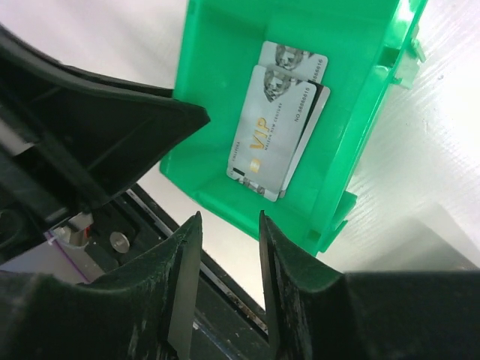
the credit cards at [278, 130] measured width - 6.3 cm
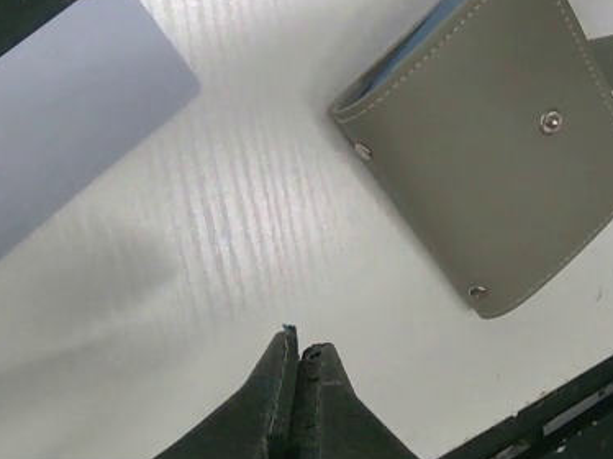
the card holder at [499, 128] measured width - 9.6 cm
